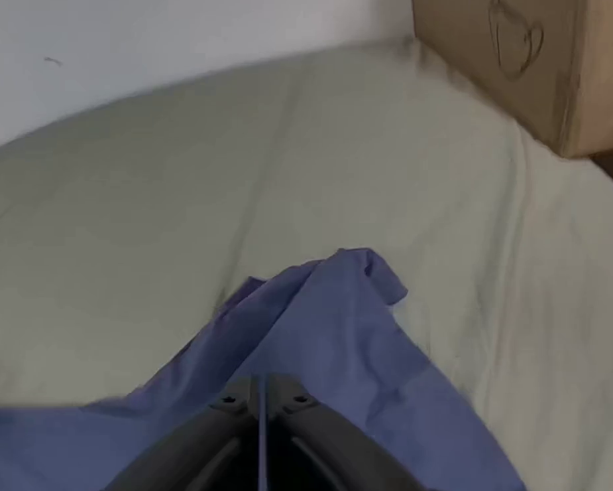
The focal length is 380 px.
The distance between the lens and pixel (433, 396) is 22.9 centimeters.
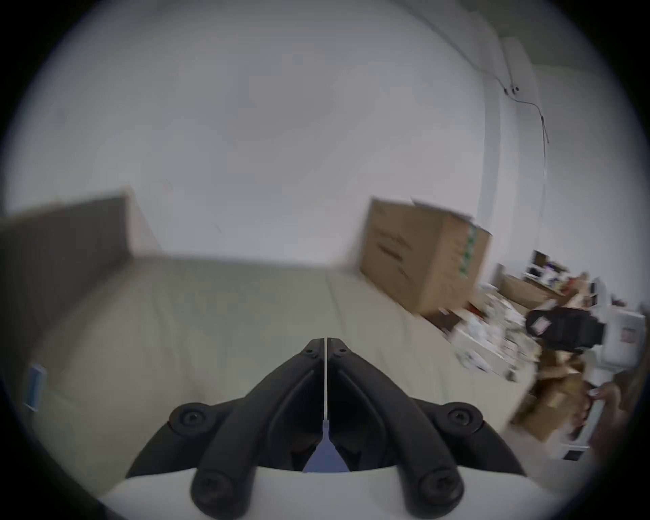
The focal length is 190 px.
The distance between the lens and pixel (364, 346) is 55.4 centimeters.
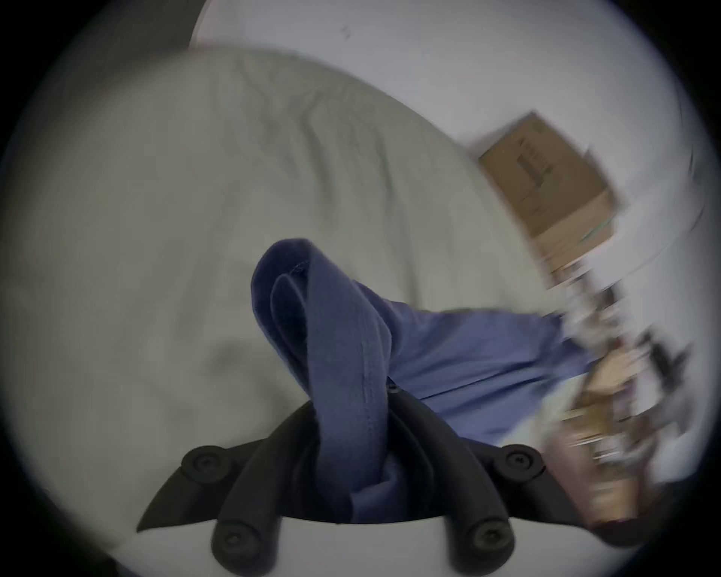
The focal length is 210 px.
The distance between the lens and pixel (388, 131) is 32.1 centimeters.
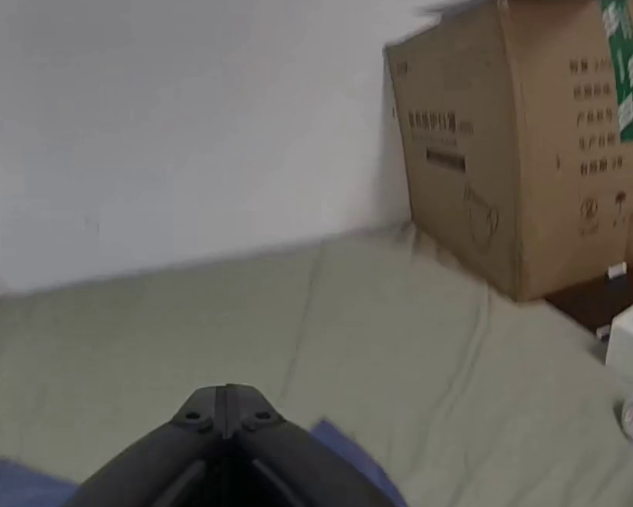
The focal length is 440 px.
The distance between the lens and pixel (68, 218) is 113.2 centimeters.
